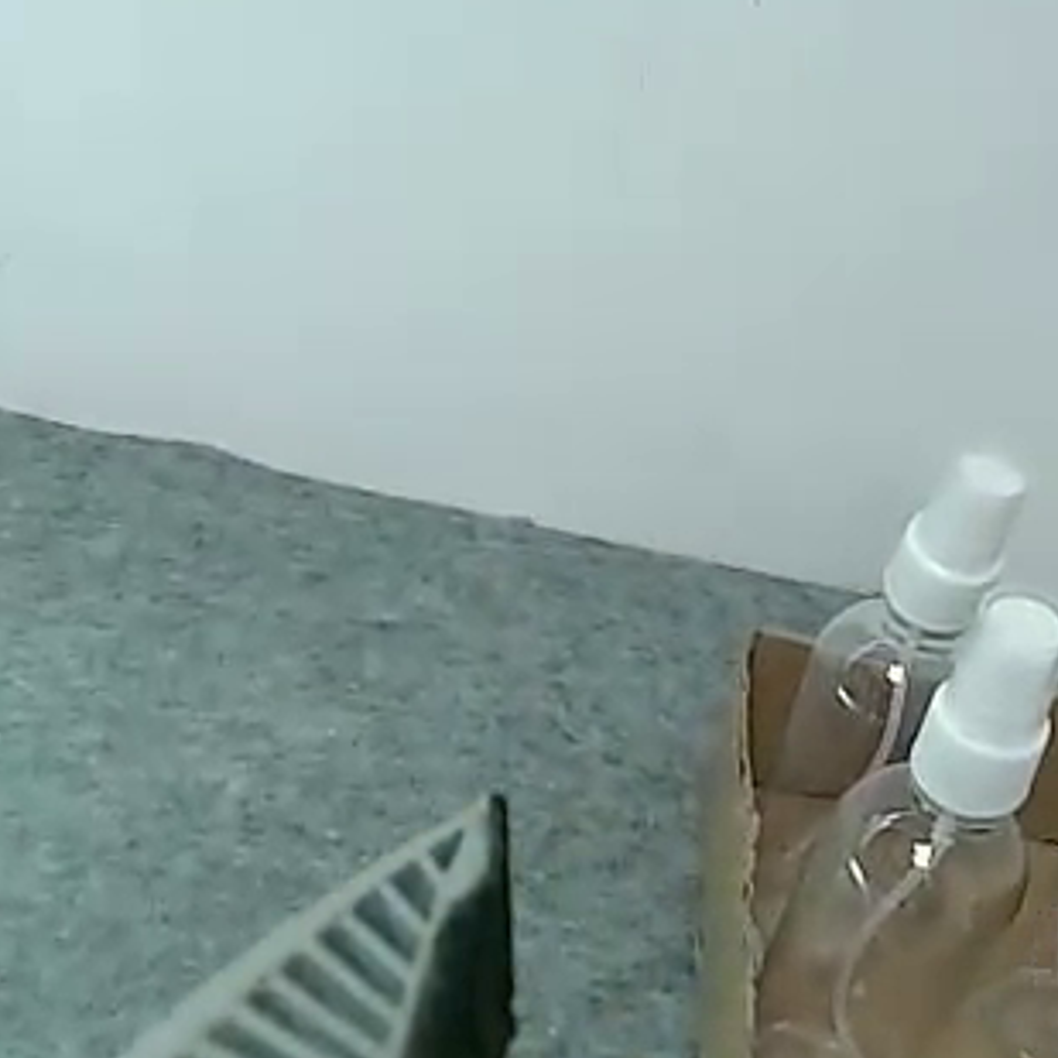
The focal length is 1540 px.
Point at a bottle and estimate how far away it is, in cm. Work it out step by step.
Location: (922, 864)
Endpoints: (838, 808), (1011, 919)
Span in the image = sqrt((1011 - 838)^2 + (919 - 808)^2) = 206 px
Real span: about 4.1 cm
Depth = focal length * real span / span in the image = 1540 * 4.1 / 206 = 30.7 cm
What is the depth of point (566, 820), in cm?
42.1
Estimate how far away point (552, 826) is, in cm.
41.8
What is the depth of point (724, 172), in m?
0.46
